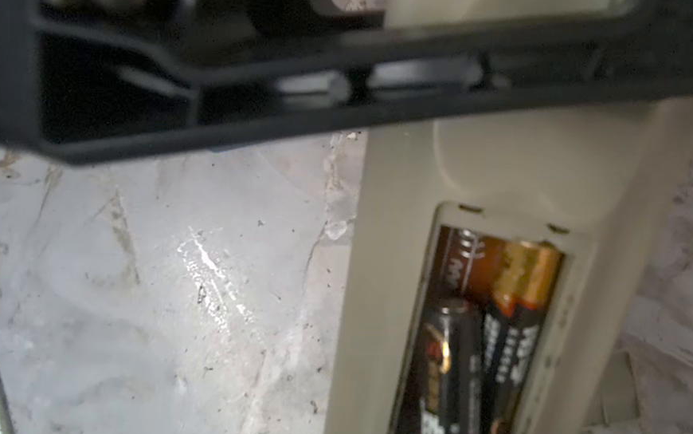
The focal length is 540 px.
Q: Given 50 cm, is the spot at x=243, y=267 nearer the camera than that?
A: Yes
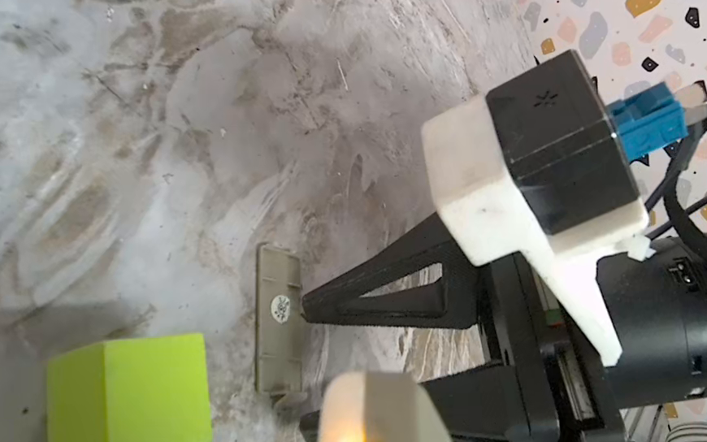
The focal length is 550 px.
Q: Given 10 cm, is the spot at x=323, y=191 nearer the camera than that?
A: No
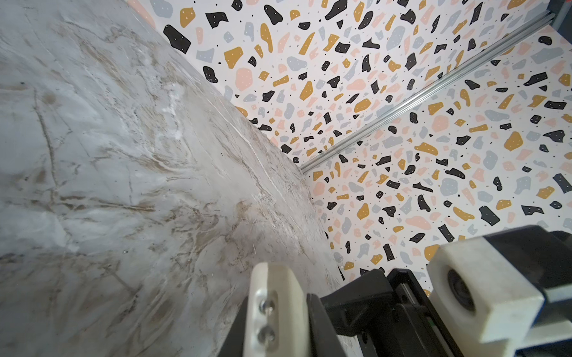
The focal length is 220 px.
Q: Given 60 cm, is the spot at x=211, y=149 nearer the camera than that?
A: Yes
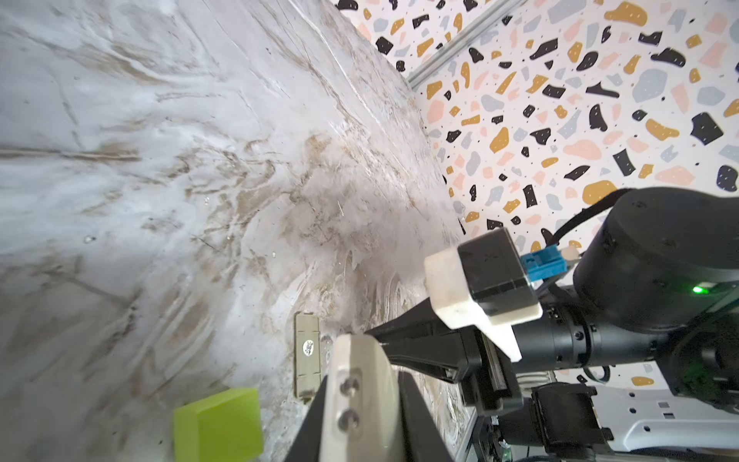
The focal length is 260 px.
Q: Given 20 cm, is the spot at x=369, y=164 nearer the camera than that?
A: No
